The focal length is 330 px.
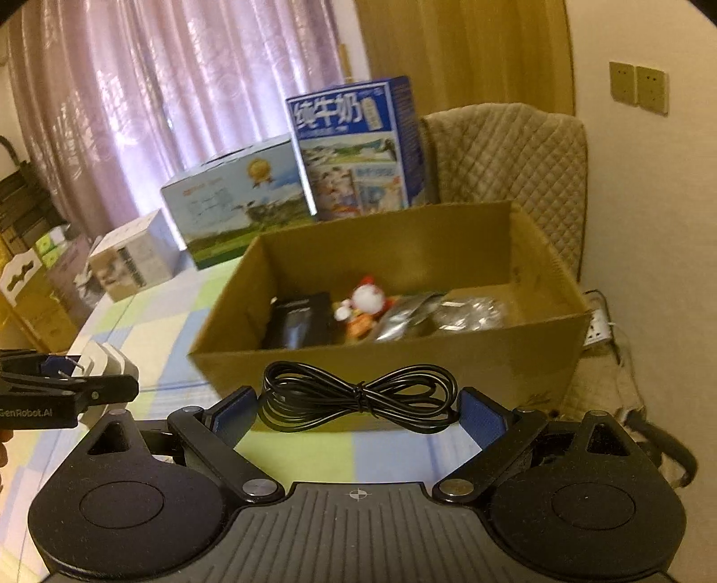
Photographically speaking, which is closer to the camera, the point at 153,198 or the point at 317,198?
the point at 317,198

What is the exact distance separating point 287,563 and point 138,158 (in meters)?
1.84

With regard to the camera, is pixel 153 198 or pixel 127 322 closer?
pixel 127 322

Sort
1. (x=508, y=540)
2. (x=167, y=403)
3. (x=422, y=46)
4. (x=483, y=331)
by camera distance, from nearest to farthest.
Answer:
(x=508, y=540)
(x=483, y=331)
(x=167, y=403)
(x=422, y=46)

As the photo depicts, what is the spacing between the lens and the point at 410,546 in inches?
1.69

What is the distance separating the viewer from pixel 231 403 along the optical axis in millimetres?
105

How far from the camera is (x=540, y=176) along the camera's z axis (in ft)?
2.12

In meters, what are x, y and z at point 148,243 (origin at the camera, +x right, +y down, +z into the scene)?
(-0.440, -0.141, 0.601)

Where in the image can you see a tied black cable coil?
[358,394]

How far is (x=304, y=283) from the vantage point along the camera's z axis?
1.529 feet

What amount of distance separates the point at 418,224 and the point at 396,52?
434 millimetres

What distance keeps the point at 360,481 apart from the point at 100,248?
733mm

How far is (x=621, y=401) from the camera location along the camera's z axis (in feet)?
1.81

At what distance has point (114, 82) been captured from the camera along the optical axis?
1006 millimetres

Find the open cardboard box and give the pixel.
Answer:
[403, 363]

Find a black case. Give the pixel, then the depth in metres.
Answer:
(300, 320), 0.402 metres

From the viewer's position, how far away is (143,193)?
1411 millimetres

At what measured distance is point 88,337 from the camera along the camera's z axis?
0.57 metres

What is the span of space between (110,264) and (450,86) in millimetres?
833

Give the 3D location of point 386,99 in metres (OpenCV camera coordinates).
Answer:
(0.047, -0.343, 0.469)
